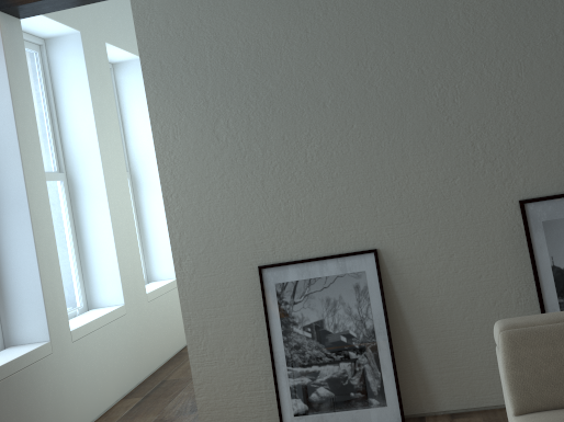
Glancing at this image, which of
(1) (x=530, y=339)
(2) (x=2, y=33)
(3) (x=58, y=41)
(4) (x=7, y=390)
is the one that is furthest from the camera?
(3) (x=58, y=41)

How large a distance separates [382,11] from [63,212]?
11.3 feet

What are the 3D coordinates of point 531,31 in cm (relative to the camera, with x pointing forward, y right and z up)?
(558, 138, 101)

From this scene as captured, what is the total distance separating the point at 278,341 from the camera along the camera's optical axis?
18.8 ft

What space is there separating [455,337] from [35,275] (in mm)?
2673

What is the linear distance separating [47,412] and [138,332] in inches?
89.8

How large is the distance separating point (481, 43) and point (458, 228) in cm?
106

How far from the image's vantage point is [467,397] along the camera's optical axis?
5.71 metres

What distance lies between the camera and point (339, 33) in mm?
5709

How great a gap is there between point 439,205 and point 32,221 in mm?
2603

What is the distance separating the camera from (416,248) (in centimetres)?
571

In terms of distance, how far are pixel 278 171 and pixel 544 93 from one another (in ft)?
5.07

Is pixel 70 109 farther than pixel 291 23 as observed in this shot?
Yes

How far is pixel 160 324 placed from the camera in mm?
9063

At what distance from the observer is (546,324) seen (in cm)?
417

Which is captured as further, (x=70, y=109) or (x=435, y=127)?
(x=70, y=109)

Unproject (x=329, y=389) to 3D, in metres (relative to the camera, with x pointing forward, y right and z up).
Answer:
(5.66, 0.27, -1.02)

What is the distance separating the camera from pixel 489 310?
5.68 metres

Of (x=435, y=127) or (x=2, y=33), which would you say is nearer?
(x=435, y=127)

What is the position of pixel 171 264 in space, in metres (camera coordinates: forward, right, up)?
(10.05, -1.14, -0.56)

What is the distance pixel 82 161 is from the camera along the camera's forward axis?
8.05 m

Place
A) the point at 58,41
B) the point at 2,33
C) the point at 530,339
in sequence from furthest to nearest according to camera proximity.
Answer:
the point at 58,41 > the point at 2,33 > the point at 530,339

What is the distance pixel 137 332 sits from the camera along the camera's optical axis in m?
8.29
